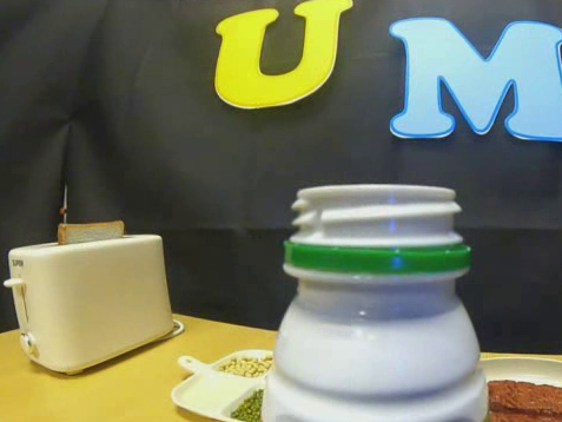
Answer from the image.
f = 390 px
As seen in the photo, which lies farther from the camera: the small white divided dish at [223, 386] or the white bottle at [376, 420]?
The small white divided dish
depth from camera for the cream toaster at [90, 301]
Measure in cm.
~41.7 cm
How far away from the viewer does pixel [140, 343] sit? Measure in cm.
~47.8 cm
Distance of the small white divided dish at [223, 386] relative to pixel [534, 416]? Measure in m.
~0.289 m
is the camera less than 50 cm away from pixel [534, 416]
Yes
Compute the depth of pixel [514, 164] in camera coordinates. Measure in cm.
~56.1 cm
